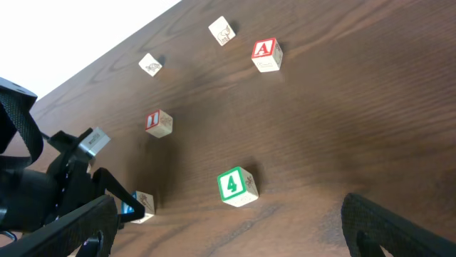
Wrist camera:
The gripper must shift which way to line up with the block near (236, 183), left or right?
right
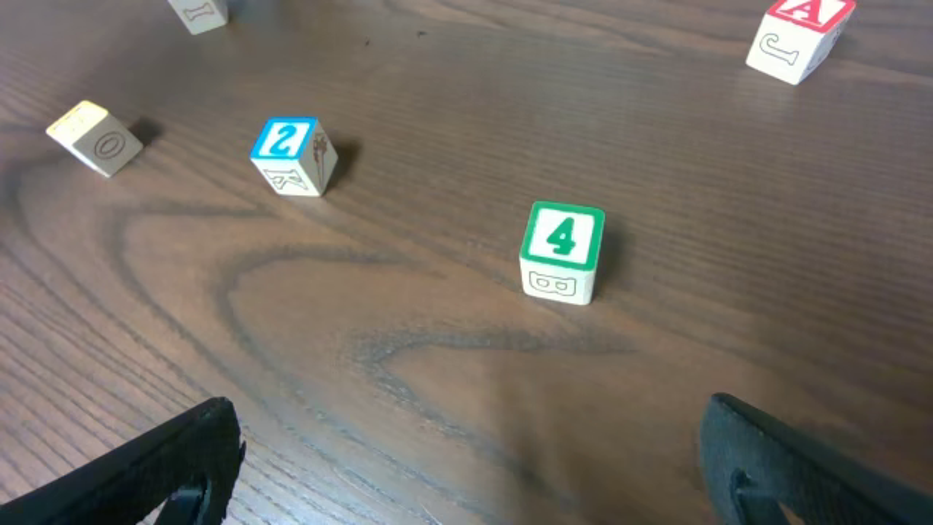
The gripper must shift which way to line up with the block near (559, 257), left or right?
right
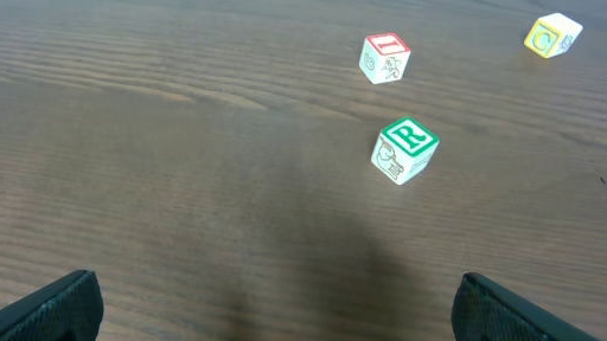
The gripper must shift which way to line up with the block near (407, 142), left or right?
right
